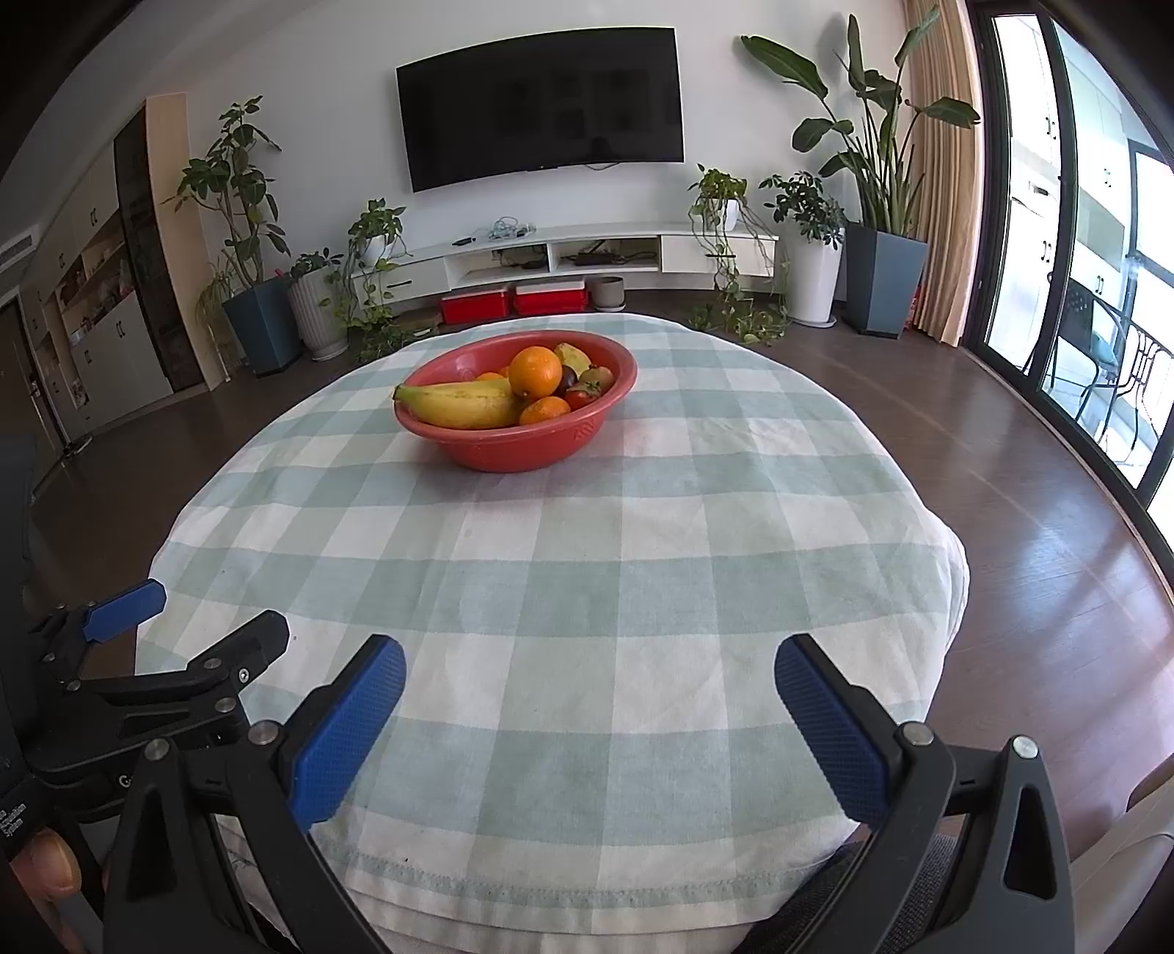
Jaw opening for the orange @ (536,369)? -> 3.8 centimeters
If I'm looking through this camera, how far away is the orange @ (536,369)? -> 30.2 centimeters
What distance separates the banana @ (467,405) from the camera? -> 29.3 centimeters
